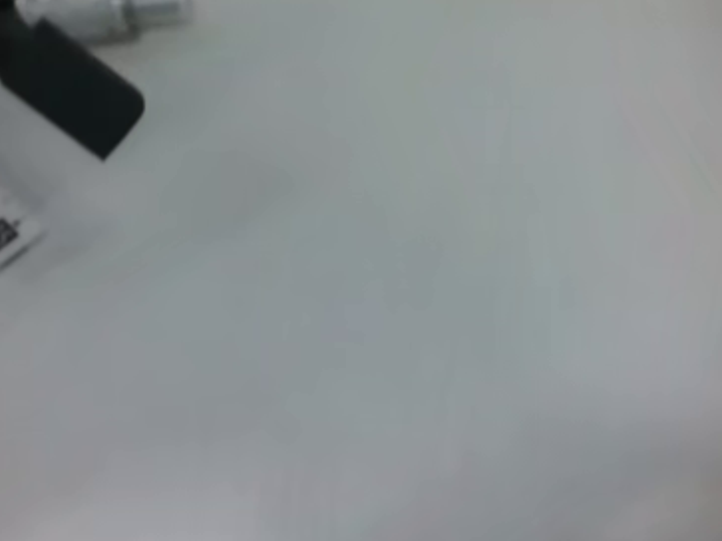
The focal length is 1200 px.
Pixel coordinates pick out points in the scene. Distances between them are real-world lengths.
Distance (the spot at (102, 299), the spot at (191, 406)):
2.7 cm.
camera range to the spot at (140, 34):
24.2 cm.
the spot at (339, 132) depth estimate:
23.5 cm.
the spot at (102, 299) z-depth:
22.6 cm.
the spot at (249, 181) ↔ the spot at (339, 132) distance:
2.0 cm.
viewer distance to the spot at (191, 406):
22.0 cm.
